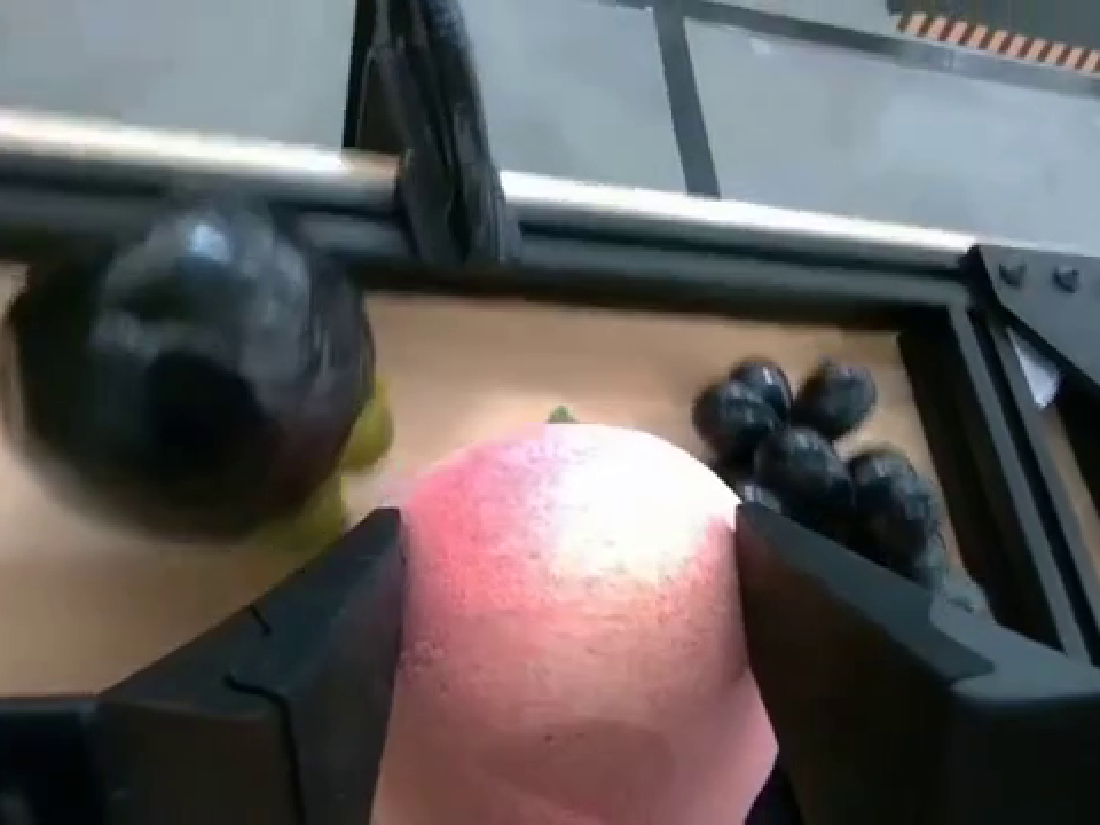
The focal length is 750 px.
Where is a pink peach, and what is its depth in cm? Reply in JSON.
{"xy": [578, 601], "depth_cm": 9.1}
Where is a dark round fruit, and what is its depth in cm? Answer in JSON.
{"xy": [193, 379], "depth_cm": 11.3}
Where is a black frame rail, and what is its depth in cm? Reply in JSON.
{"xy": [718, 239], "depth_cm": 20.1}
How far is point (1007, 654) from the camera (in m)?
0.064
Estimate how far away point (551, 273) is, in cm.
18.3
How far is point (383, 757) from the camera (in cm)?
9.5
